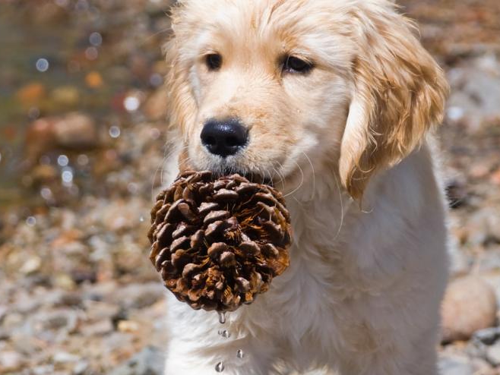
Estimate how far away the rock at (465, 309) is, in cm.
499.2
